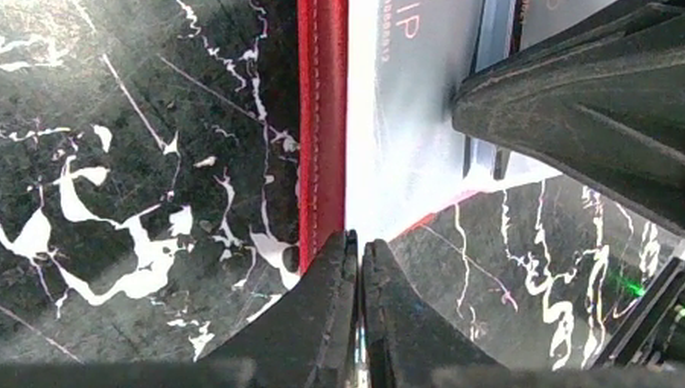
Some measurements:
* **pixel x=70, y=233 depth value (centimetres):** 14.0
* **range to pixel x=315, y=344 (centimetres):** 8.6
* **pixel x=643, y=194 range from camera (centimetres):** 18.4
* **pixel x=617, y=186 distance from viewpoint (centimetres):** 18.7
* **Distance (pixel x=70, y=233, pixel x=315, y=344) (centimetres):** 7.7
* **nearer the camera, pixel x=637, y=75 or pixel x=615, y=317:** pixel x=637, y=75
